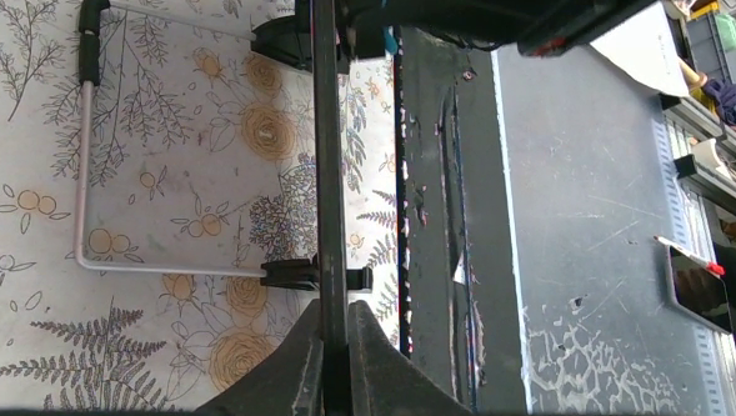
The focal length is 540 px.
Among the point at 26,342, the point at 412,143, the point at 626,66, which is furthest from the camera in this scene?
the point at 626,66

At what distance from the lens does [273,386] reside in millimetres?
84

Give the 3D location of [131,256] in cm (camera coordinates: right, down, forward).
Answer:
(-12.0, 2.5, 26.7)

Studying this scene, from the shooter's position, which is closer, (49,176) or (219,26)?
(49,176)

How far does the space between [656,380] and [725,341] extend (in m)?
0.202

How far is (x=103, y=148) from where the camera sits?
10.85 inches

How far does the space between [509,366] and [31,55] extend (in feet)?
1.229

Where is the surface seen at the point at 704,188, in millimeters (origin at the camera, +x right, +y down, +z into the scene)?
(475, -28, 776)

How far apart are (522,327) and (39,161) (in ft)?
1.189

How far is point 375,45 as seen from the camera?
24.6 centimetres

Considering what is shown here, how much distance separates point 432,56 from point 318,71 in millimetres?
372

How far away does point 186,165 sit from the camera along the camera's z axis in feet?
0.990

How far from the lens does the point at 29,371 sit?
8.83 inches

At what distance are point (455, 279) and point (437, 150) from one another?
10.7 centimetres

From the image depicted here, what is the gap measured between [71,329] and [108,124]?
0.356 feet

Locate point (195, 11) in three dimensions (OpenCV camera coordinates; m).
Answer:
(-0.108, -0.122, 0.339)

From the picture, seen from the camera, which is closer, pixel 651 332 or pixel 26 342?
pixel 26 342

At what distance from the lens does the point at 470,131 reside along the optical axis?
478 mm

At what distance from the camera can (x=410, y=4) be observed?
22.2 centimetres

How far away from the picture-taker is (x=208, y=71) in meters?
0.331

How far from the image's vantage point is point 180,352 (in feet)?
0.876

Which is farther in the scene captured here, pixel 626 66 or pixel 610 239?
pixel 626 66

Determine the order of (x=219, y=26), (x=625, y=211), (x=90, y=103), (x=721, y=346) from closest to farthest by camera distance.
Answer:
(x=90, y=103)
(x=219, y=26)
(x=625, y=211)
(x=721, y=346)
